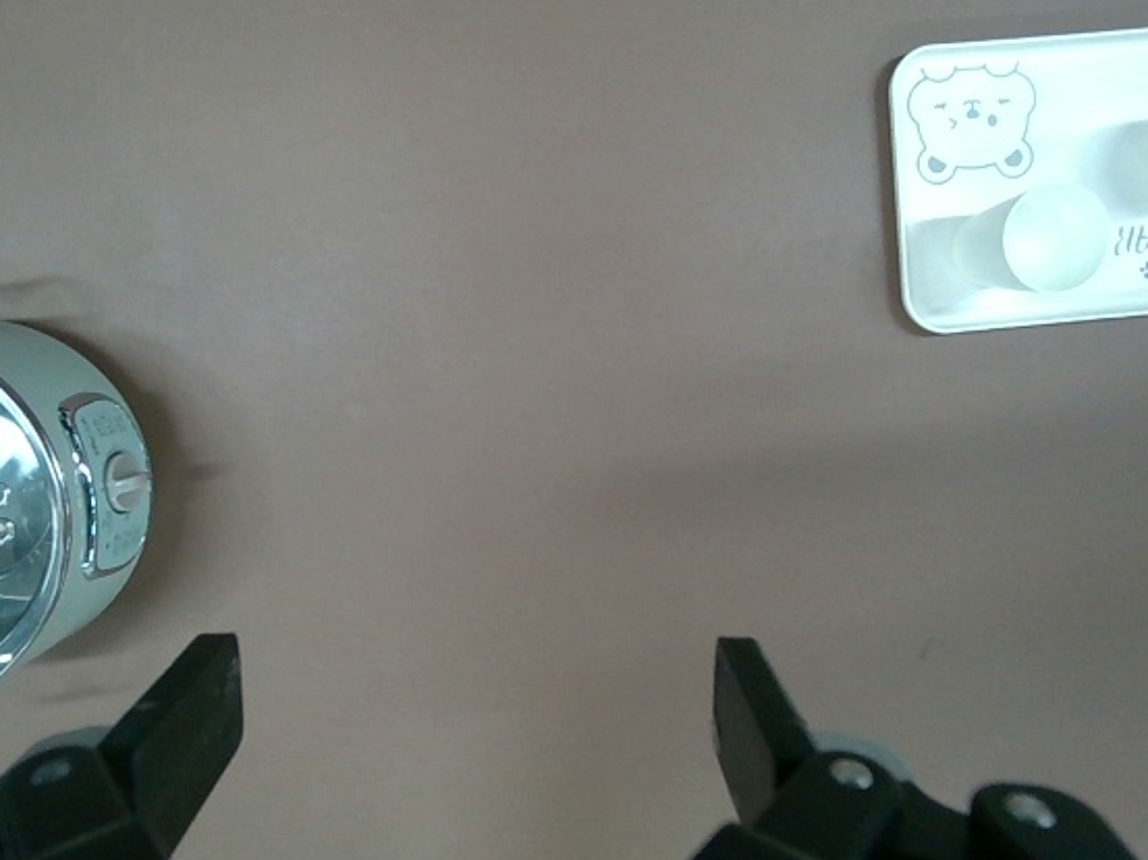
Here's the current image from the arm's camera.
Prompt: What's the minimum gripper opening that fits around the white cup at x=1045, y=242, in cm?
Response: 6.6 cm

